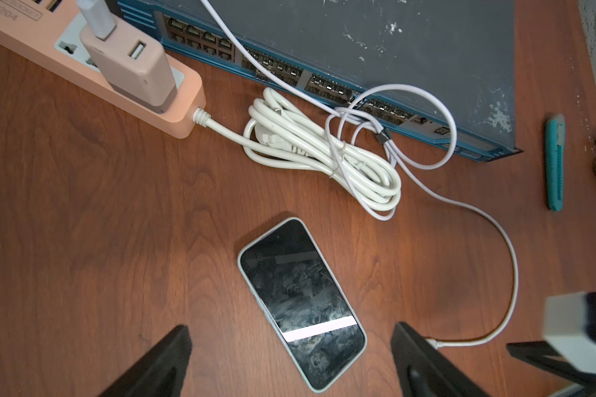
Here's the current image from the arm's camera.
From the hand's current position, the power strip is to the left.
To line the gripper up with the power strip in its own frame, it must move 12.1 cm up.
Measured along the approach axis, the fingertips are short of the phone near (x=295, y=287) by 9.4 cm.
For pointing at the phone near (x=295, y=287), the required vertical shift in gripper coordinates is down.
